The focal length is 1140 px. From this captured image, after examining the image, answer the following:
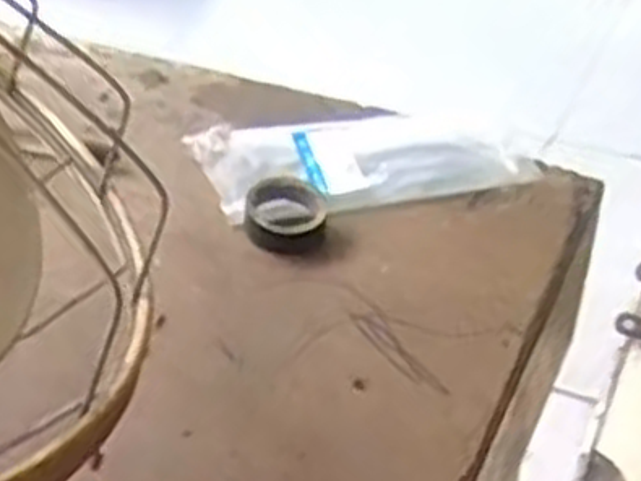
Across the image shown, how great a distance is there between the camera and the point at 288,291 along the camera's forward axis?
580 millimetres

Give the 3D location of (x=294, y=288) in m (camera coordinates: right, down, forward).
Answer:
(-0.013, 0.025, 0.581)

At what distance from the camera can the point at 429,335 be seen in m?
0.555

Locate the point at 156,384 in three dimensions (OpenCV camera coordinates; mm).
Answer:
(-76, 66, 525)

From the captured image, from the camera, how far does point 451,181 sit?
64.9 cm

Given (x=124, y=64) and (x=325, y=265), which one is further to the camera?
(x=124, y=64)

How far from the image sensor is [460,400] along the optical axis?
520 mm

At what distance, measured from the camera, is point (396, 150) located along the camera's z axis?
2.206ft

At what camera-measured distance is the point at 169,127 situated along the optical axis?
0.710 m

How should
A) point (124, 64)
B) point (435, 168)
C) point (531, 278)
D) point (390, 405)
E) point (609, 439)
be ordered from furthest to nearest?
1. point (609, 439)
2. point (124, 64)
3. point (435, 168)
4. point (531, 278)
5. point (390, 405)

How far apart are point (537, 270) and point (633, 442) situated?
64.9 centimetres

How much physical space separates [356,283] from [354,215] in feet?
0.184

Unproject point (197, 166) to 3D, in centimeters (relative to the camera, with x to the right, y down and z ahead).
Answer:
(-7.2, -4.3, 67.1)

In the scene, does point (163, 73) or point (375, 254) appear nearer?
point (375, 254)

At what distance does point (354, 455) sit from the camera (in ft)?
1.604

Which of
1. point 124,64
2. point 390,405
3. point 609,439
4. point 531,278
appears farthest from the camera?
point 609,439

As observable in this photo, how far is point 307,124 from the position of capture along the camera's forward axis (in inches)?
27.64

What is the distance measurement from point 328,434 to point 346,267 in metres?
0.121

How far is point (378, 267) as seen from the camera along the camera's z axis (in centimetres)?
59.7

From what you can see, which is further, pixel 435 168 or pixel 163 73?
pixel 163 73

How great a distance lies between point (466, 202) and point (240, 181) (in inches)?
5.06

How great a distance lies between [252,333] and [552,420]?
94.2cm

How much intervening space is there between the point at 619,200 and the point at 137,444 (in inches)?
59.31
